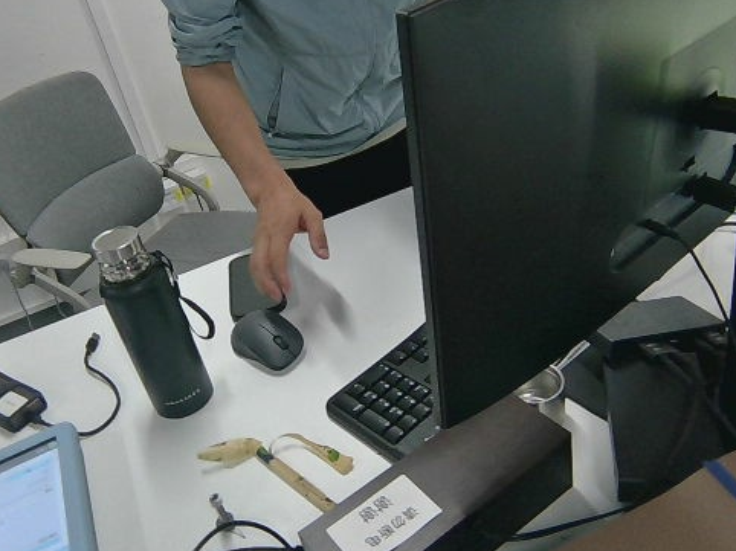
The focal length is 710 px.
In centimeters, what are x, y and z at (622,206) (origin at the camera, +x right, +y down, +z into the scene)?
(19.0, -5.2, 54.0)

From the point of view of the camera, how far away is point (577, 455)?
26.06 inches

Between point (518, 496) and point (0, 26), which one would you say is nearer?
point (518, 496)

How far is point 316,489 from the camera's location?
2.231ft

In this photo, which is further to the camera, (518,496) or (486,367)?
(518,496)

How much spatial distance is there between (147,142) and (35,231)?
668 mm

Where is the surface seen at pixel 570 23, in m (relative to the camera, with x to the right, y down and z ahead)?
(0.120, -0.149, 0.422)

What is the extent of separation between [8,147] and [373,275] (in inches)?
40.20

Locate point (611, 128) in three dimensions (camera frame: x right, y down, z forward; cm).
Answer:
(16.6, -10.0, 48.9)

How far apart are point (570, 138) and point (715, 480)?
10.01 inches

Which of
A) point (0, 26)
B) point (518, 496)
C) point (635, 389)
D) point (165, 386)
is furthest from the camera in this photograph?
point (0, 26)

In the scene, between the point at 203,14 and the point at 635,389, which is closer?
the point at 635,389

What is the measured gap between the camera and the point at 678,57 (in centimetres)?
50.4

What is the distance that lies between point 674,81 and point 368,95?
63.2cm

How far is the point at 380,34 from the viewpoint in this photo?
102.4 centimetres

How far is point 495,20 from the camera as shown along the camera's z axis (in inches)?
15.17

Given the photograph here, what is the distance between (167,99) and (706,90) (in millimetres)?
1830

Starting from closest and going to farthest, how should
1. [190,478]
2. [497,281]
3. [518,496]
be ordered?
[497,281]
[518,496]
[190,478]

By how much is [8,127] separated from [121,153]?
30.8 cm

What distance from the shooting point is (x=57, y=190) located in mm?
1633

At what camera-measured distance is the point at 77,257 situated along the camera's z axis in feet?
4.586

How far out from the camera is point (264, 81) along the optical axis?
104.4 centimetres

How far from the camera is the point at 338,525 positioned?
22.22 inches
